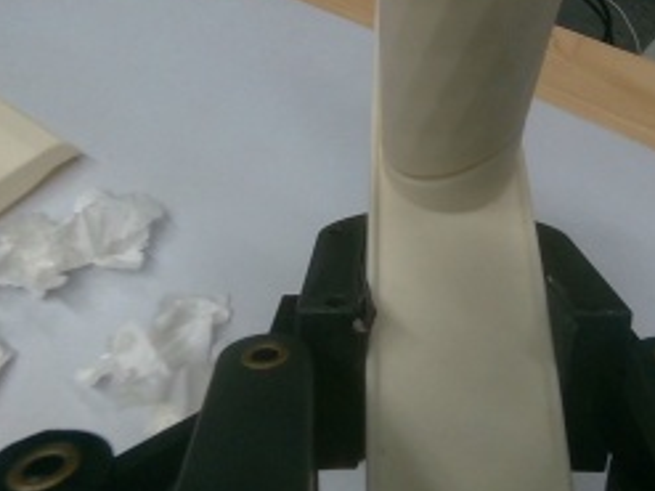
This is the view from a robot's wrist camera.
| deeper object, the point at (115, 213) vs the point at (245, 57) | the point at (245, 57) |
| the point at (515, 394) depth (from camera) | 3.0 in |
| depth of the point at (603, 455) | 3.0 in |
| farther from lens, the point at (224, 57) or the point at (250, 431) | the point at (224, 57) |
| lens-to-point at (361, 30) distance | 13.5 in |
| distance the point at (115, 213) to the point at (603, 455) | 8.6 in |
